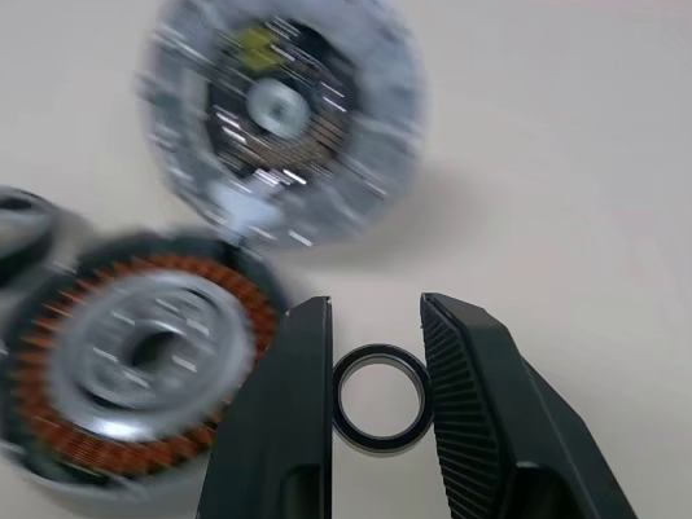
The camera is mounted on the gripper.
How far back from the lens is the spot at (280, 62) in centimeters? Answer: 15.8
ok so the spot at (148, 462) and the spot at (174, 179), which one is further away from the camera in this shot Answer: spot at (174, 179)
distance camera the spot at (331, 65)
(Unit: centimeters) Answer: 15.5
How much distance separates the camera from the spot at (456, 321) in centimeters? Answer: 8.3
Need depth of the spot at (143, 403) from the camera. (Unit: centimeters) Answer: 14.0
